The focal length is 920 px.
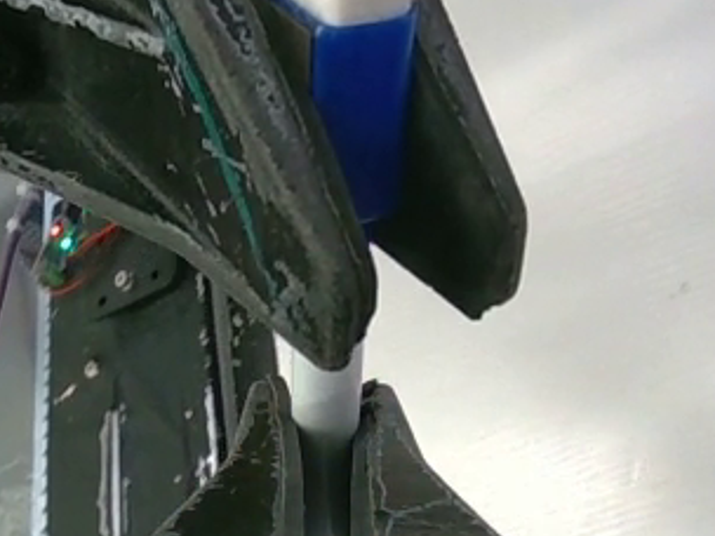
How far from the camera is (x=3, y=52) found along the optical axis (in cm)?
12.4

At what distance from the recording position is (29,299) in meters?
0.571

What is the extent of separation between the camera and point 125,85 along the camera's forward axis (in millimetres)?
107

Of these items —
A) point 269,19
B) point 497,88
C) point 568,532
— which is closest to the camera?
point 269,19

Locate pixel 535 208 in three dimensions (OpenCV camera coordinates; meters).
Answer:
(0.079, -0.026, 0.409)

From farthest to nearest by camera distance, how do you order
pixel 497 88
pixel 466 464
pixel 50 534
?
pixel 50 534, pixel 497 88, pixel 466 464

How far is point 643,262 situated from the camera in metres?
0.373

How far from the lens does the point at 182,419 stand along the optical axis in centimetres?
46.6

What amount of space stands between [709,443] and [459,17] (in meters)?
0.253

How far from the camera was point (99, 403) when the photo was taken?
0.499m

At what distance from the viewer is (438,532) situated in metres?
0.086

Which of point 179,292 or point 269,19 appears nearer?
point 269,19

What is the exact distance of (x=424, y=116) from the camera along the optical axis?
9.4 centimetres

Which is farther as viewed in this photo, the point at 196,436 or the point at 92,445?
the point at 92,445

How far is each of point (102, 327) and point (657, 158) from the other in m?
0.313

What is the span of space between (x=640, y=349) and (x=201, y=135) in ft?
0.972

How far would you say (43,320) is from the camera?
0.553 meters

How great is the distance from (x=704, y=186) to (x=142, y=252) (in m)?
0.301

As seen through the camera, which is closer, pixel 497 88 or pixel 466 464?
pixel 466 464

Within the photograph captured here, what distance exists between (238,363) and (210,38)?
39.5cm

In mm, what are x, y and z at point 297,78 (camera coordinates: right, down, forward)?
(-6, -18, 89)

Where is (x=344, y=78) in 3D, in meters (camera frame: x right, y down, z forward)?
(-0.001, -0.018, 0.090)

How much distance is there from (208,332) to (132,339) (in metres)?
0.051
